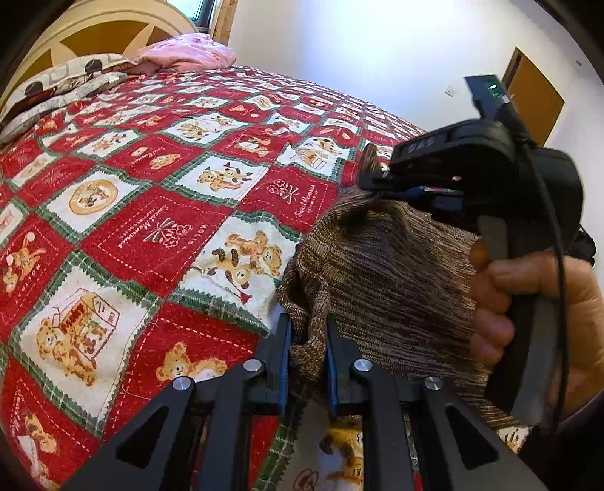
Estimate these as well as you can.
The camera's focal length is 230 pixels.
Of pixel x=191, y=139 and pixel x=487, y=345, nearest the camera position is pixel x=487, y=345.
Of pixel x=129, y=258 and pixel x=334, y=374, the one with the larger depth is pixel x=129, y=258.
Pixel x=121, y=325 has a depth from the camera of 9.3 centimetres.
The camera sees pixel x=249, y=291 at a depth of 13.4 centimetres.
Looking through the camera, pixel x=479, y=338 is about 9.4 centimetres away.
